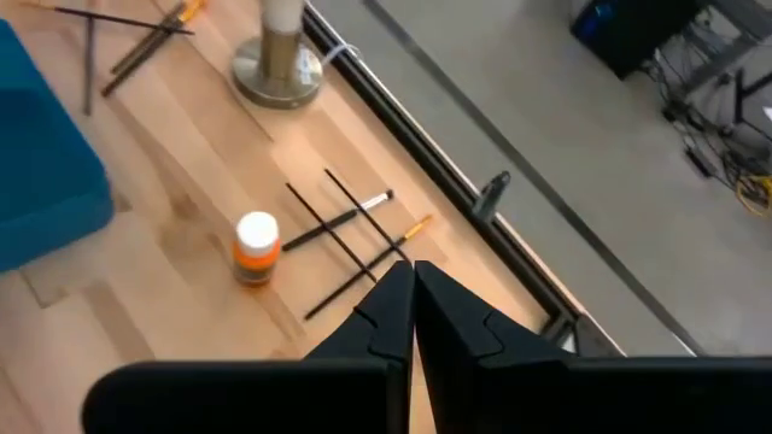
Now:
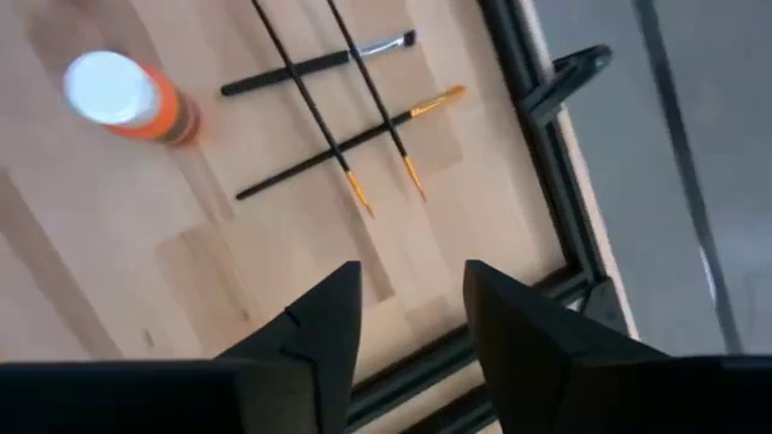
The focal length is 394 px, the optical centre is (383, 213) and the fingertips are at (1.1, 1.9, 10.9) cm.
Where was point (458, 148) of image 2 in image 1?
[443, 253]
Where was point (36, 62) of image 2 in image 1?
[162, 256]
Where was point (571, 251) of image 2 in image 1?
[548, 304]
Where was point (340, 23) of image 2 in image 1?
[347, 193]
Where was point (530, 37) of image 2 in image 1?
[460, 178]
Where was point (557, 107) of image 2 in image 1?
[493, 210]
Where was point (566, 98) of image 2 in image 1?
[496, 203]
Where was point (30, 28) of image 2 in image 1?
[160, 237]
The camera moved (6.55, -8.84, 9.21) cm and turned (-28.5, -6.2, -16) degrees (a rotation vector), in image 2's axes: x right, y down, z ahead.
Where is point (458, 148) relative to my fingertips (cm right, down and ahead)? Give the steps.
In image 1: (443, 253)
Lens distortion: small
Corrected for the turn = (443, 253) rotated by (28.5, 6.2, 16) degrees = (508, 73)
Parallax in y = 73 - 148 = -75 px
Pixels from centre = 73 - 213 = -140 px
Depth = (focal length · move down - pixels from centre · move ahead) / parallax = (394 · (-8.84) - (-140) · 9.21) / (-75) = (-3482.96 - (-1289.4)) / (-75) = -2193.56 / (-75) = 29.2 cm
Right of the camera = (x - centre x) · depth / focal length = (458 - 383) · 29.2 / 394 = 5.6 cm
Down from the camera = (y - centre y) · depth / focal length = (148 - 213) · 29.2 / 394 = -4.8 cm
From the fingertips = (right, down, depth) - fingertips = (5.6, -4.8, 29.2) - (1.1, 1.9, 10.9) = (4.5, -6.7, 18.3) cm
Between the fingers? no
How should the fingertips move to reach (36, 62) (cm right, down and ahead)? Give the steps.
In image 1: (162, 256)
Lens distortion: small
Corrected for the turn = (162, 256) rotated by (28.5, 6.2, 16) degrees = (220, -6)
Parallax in x = 220 - 36 = 184 px
Pixels from centre = 220 - 383 = -163 px
Depth = (focal length · move right - pixels from centre · move ahead) / parallax = (394 · 6.55 - (-163) · 9.21) / 184 = (2580.7 - (-1501.23)) / 184 = 4081.93 / 184 = 22.2 cm
Right of the camera ≈ -19.8 cm
Down from the camera ≈ -8.7 cm
From the fingertips = (right, down, depth) - fingertips = (-19.8, -8.7, 22.2) - (1.1, 1.9, 10.9) = (-20.9, -10.6, 11.3) cm
Between the fingers? no
